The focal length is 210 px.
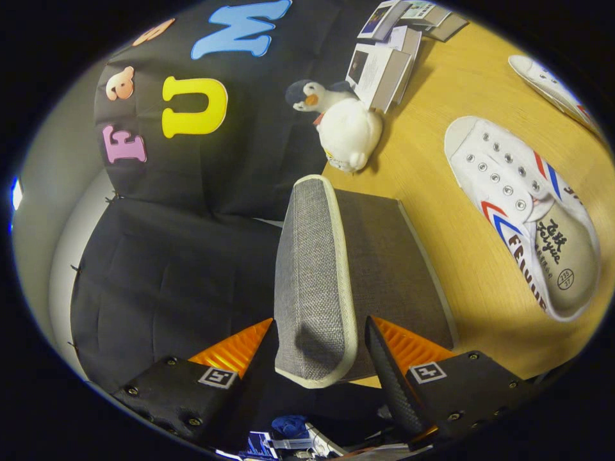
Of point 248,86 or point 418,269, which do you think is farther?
point 248,86

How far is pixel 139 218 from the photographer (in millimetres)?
930

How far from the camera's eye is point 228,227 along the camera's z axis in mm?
1054

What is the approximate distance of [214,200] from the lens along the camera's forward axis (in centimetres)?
106.5

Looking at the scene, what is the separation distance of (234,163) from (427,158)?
32.52 inches

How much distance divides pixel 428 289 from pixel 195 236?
104.6 centimetres

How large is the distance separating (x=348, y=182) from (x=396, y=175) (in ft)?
0.712

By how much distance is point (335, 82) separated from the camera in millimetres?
407

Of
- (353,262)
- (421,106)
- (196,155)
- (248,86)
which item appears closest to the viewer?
(353,262)

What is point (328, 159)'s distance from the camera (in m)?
0.495

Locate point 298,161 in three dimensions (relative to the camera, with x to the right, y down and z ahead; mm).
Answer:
(-43, -342, 867)

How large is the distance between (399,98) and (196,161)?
0.886 metres

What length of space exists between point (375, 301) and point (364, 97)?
433 millimetres

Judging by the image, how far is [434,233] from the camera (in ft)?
0.840

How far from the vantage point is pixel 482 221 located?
0.178 meters

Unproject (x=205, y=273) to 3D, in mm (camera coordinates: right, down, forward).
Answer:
(-467, 217, 866)

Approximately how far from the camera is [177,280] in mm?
796

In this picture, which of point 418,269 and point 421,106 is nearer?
point 418,269

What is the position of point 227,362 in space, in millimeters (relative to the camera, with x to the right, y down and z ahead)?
(-42, 75, 80)

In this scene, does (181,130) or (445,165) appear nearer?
(445,165)

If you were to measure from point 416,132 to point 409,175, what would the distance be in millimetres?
91

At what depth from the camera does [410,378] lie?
0.188 feet

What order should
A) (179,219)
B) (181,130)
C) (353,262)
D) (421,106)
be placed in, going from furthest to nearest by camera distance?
(179,219) > (181,130) > (421,106) > (353,262)
